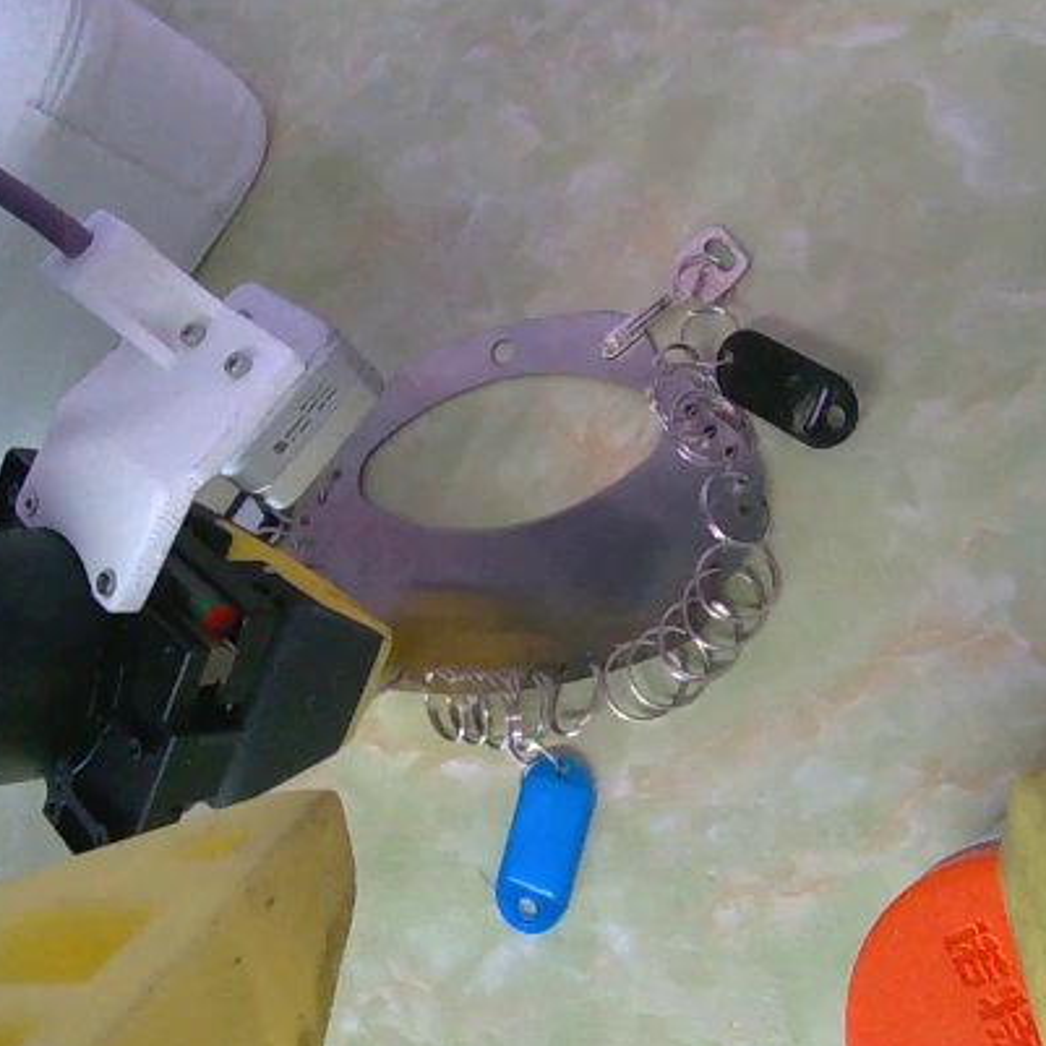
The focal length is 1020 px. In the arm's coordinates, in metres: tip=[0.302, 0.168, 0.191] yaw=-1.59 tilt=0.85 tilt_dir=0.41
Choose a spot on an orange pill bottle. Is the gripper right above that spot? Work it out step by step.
Orange pill bottle: pixel (963, 984)
Where the gripper would land: (991, 790)
Gap right in the picture ~ 0.010 m (measured in the arm's xy plane; from this camera angle, the point appears left of the landing spot)
Gap up in the picture ~ -0.025 m
Picture right, in the arm's axes = (cos(yaw), sin(yaw)) = (cos(-1.59), sin(-1.59)) = (-0.019, -1.000)
Picture up, in the arm's axes = (-sin(yaw), cos(yaw)) = (1.000, -0.019)
Move = gap right * picture right + gap up * picture up = 0.010 * (-0.019, -1.000) + (-0.025) * (1.000, -0.019) = (-0.025, -0.010) m
Target = tip + move = (0.302, 0.168) + (-0.025, -0.010) = (0.277, 0.158) m
Length of the move = sqrt((-0.025)**2 + (-0.010)**2) = 0.027 m
Lined up (within 0.02 m)? 0.027 >= 0.02, so no
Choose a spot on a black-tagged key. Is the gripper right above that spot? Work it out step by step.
Black-tagged key: pixel (786, 389)
Where the gripper would land: (991, 790)
Gap right in the picture ~ -0.043 m
Gap up in the picture ~ 0.108 m
Picture right, in the arm's axes = (cos(yaw), sin(yaw)) = (cos(-1.59), sin(-1.59)) = (-0.019, -1.000)
Picture up, in the arm's axes = (-sin(yaw), cos(yaw)) = (1.000, -0.019)
Move = gap right * picture right + gap up * picture up = -0.043 * (-0.019, -1.000) + 0.108 * (1.000, -0.019) = (0.109, 0.041) m
Target = tip + move = (0.302, 0.168) + (0.109, 0.041) = (0.411, 0.209) m
Length of the move = sqrt(0.109**2 + 0.041**2) = 0.116 m
Lined up (within 0.02 m)? 0.116 >= 0.02, so no
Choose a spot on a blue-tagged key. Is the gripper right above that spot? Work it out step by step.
Blue-tagged key: pixel (549, 838)
Where the gripper would land: (991, 790)
Gap right in the picture ~ -0.119 m
Gap up in the picture ~ -0.011 m
Picture right, in the arm's axes = (cos(yaw), sin(yaw)) = (cos(-1.59), sin(-1.59)) = (-0.019, -1.000)
Picture up, in the arm's axes = (-sin(yaw), cos(yaw)) = (1.000, -0.019)
Move = gap right * picture right + gap up * picture up = -0.119 * (-0.019, -1.000) + (-0.011) * (1.000, -0.019) = (-0.009, 0.119) m
Target = tip + move = (0.302, 0.168) + (-0.009, 0.119) = (0.293, 0.287) m
Length of the move = sqrt((-0.009)**2 + 0.119**2) = 0.119 m
Lined up (within 0.02 m)? 0.119 >= 0.02, so no
